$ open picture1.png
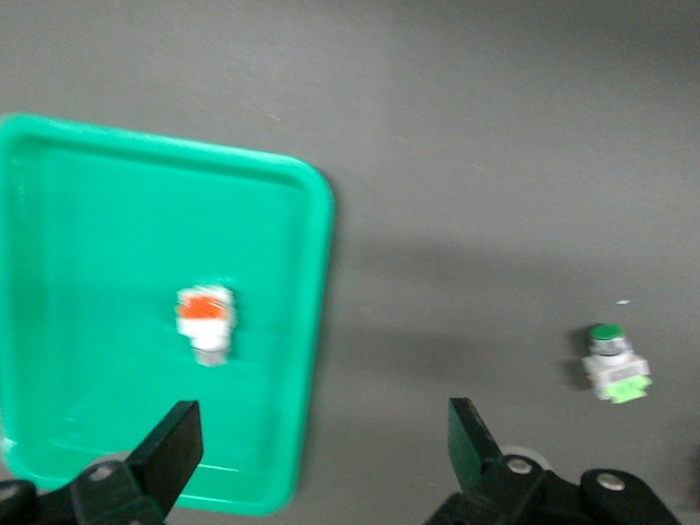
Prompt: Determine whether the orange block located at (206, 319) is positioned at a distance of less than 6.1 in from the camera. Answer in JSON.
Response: {"result": false}

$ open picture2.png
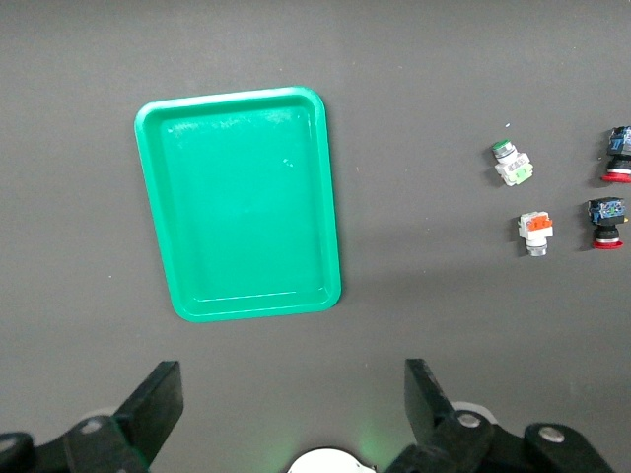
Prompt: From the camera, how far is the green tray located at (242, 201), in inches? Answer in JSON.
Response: {"result_in": 22.6}

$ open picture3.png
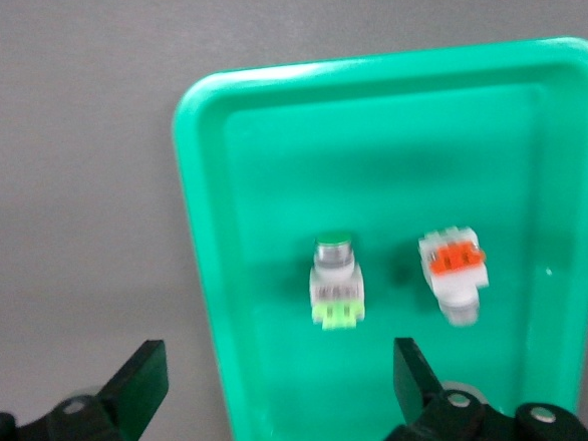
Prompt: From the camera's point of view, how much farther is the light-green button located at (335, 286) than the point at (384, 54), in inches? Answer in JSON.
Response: {"result_in": 1.7}

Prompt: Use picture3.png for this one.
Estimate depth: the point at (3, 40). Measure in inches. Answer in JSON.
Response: {"result_in": 9.9}

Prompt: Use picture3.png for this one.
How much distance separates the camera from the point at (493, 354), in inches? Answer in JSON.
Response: {"result_in": 12.0}

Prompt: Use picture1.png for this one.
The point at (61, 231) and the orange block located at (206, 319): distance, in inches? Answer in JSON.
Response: {"result_in": 5.8}

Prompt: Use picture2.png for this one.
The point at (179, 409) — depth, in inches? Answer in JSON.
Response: {"result_in": 6.0}

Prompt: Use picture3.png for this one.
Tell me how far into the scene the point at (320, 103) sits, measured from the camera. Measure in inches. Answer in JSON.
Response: {"result_in": 10.0}

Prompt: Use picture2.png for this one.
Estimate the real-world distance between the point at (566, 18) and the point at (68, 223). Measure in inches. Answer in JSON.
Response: {"result_in": 30.6}

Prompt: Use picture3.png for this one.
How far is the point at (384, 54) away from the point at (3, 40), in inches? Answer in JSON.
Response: {"result_in": 9.5}

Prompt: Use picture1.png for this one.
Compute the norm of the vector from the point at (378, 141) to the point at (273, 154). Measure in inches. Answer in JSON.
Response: {"result_in": 3.3}

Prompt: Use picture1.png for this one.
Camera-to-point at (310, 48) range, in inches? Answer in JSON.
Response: {"result_in": 12.6}

